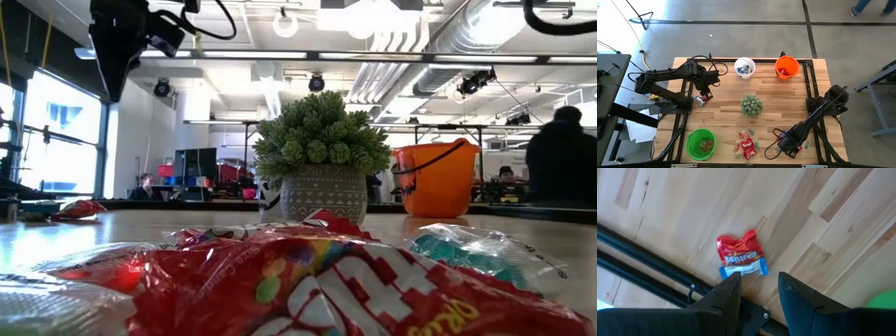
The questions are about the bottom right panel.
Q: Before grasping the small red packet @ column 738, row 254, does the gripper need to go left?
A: yes
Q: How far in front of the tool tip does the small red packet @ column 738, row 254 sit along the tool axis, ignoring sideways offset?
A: 148 millimeters
